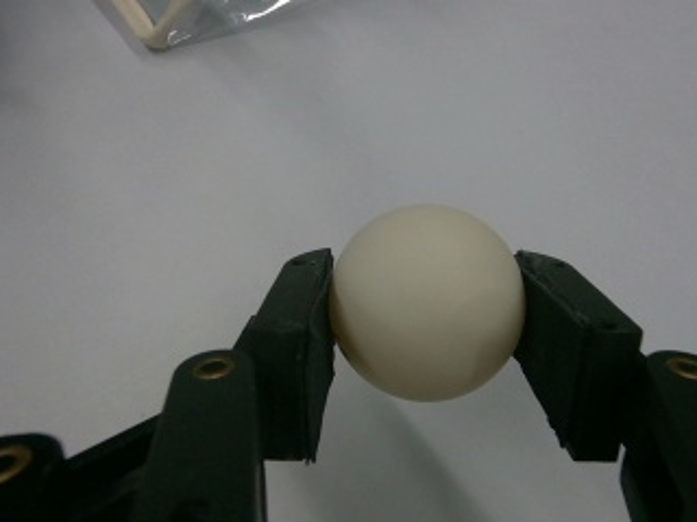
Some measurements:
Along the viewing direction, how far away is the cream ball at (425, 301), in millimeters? The depth is 78 millimeters.
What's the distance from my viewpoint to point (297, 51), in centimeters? It's 22.6 centimeters away.
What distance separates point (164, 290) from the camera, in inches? Around 6.6 inches.
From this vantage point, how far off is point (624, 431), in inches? Roughly 2.7 inches.
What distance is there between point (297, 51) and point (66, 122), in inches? 4.1 inches or so.
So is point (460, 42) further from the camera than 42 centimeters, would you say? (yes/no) no
